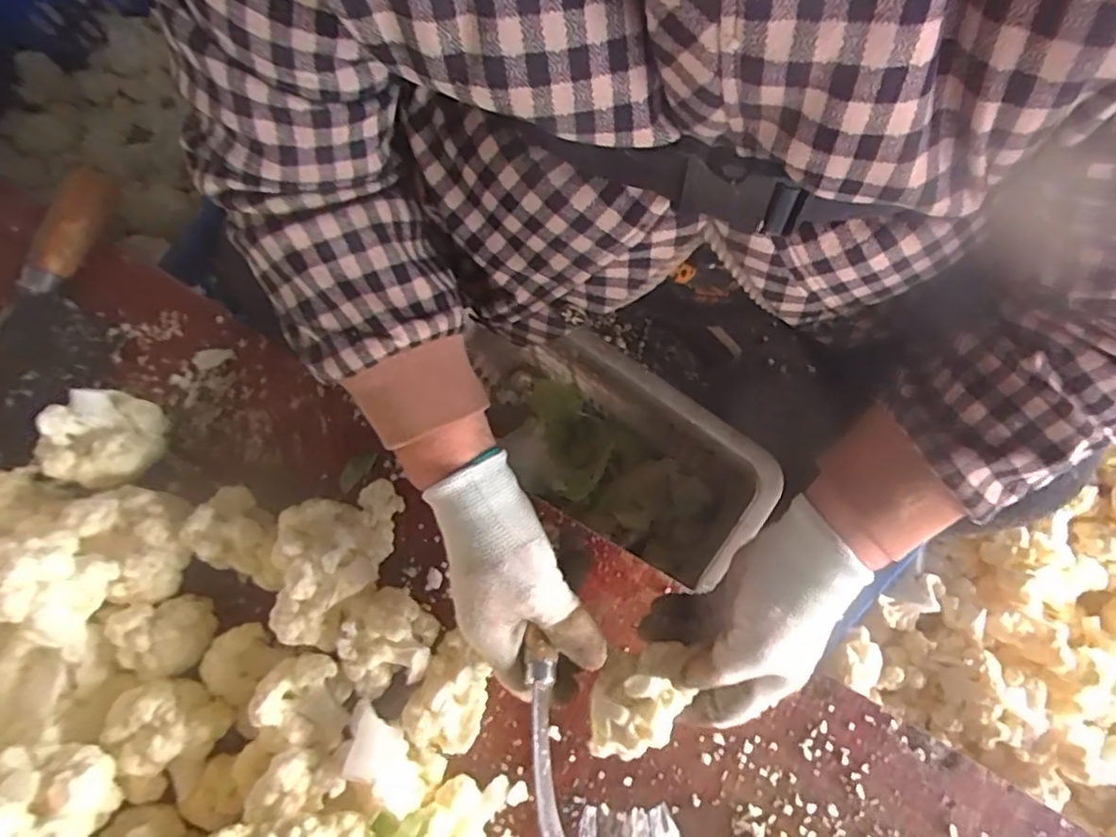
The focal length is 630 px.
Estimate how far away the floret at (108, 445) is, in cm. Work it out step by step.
Edge pixels: (35, 427), (169, 427)
Actual size ≈ 9.2 cm
Apparent size = 169 - 35 = 134 px
Depth = focal length · actual size / apparent size = 630 · 9.2 / 134 = 43.3 cm
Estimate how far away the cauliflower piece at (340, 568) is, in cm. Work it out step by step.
Edge pixels: (327, 499), (327, 650)
Actual size ≈ 10.0 cm
Apparent size = 650 - 499 = 151 px
Depth = focal length · actual size / apparent size = 630 · 10.0 / 151 = 41.7 cm
